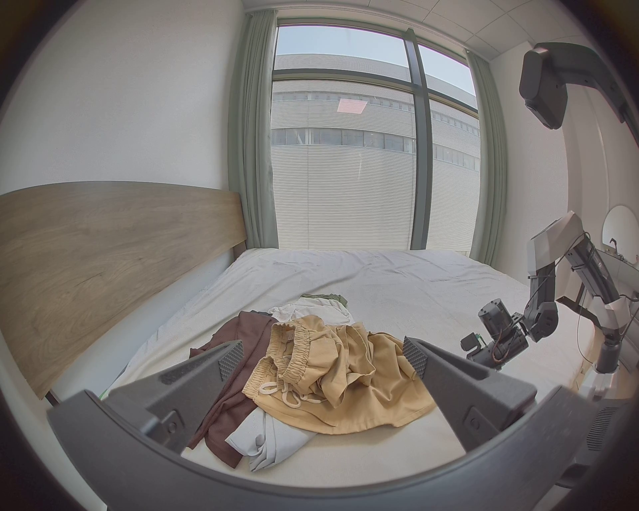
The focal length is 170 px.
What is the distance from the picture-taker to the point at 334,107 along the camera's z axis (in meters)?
1.255

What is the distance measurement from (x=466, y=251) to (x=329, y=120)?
1.968 meters

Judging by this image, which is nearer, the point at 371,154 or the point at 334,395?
the point at 334,395

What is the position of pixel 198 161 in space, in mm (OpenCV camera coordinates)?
(-706, -551, 795)

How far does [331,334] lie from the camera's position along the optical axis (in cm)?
32.7

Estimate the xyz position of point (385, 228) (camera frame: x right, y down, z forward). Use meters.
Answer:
(0.629, -0.266, 1.571)

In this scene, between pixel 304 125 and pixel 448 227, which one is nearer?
pixel 304 125

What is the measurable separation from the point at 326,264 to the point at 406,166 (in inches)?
49.58

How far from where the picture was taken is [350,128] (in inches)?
51.89

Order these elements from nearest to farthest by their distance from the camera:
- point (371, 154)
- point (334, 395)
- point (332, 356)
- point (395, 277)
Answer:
point (334, 395) → point (332, 356) → point (395, 277) → point (371, 154)

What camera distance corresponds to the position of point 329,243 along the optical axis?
61.61 inches

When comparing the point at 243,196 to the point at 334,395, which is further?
the point at 243,196

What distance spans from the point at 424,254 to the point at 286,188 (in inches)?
51.46

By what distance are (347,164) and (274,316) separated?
4.559ft

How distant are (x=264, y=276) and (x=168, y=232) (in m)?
0.497

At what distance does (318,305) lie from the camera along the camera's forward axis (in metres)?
0.563

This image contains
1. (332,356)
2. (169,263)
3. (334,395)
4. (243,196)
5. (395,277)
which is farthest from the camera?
(243,196)

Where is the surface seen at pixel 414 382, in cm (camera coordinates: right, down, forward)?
(17.1, 22.8, 24.2)

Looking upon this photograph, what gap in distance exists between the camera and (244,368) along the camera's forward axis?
315 millimetres

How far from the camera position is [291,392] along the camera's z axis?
271 mm

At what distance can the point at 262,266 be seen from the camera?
1.013m

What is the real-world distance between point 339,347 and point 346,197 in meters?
1.375

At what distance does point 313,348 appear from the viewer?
0.287 meters
